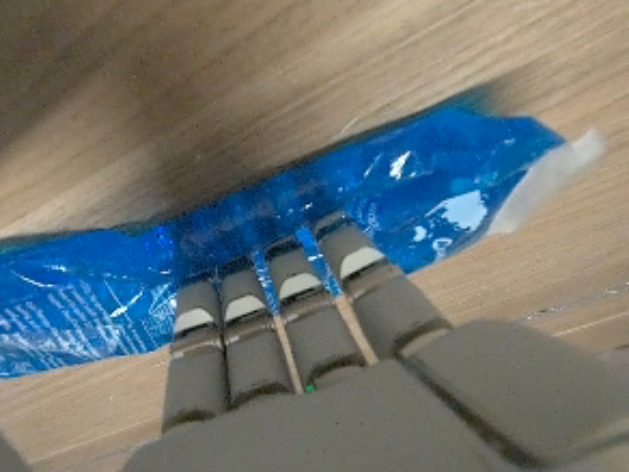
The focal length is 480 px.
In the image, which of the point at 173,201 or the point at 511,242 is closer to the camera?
the point at 173,201

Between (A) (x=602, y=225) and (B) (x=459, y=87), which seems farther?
(A) (x=602, y=225)

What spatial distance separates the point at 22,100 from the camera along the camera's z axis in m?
0.089

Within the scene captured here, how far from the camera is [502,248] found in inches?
7.74

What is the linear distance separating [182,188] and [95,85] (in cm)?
3.5

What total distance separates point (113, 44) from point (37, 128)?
0.025 m

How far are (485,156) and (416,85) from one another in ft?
0.082

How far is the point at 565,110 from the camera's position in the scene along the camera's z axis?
5.66 inches

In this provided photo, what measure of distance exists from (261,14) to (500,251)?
0.136 metres

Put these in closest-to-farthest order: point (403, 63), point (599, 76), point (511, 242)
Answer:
point (403, 63), point (599, 76), point (511, 242)

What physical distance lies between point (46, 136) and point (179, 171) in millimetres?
32

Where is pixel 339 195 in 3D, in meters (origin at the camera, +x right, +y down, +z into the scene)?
(0.005, -0.009, 0.129)

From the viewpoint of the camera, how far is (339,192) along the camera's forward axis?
0.421ft

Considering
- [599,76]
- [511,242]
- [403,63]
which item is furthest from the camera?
[511,242]

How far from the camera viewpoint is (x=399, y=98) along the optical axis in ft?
0.400

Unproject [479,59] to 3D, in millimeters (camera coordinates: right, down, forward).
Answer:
(35, -36, 120)

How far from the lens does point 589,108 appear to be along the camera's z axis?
0.479 feet

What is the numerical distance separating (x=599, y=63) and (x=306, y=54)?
0.074 meters

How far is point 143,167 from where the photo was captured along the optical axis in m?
0.112

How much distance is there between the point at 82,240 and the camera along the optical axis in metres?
0.121

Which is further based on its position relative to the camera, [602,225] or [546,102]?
[602,225]

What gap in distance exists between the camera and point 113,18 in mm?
84

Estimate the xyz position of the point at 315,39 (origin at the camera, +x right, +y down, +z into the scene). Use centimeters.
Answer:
(-0.1, -3.6, 10.2)
